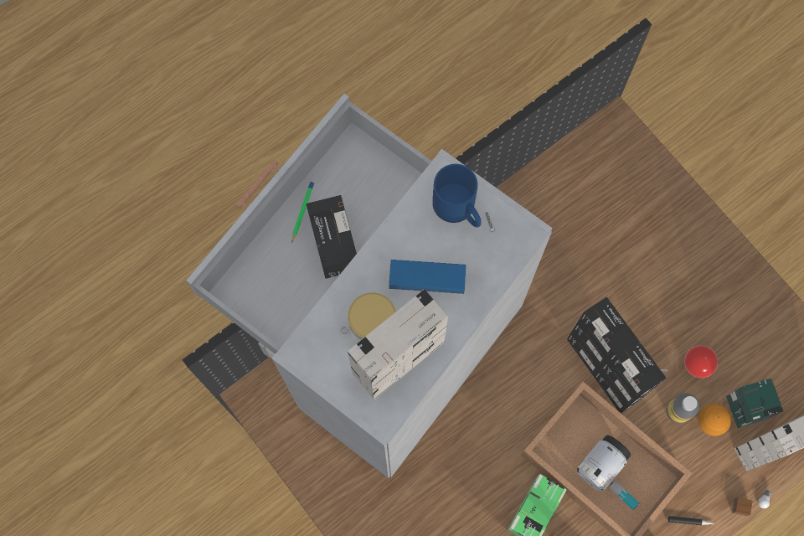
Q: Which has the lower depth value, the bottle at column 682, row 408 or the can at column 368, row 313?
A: The can.
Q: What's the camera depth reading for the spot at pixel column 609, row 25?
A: 3.97 metres.
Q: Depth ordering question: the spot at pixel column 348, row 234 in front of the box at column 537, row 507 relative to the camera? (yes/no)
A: Yes.
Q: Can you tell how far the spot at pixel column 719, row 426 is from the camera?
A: 2.61 metres.
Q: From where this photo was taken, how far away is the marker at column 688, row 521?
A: 2.60 metres.
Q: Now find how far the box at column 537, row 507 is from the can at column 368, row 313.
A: 0.70 metres.
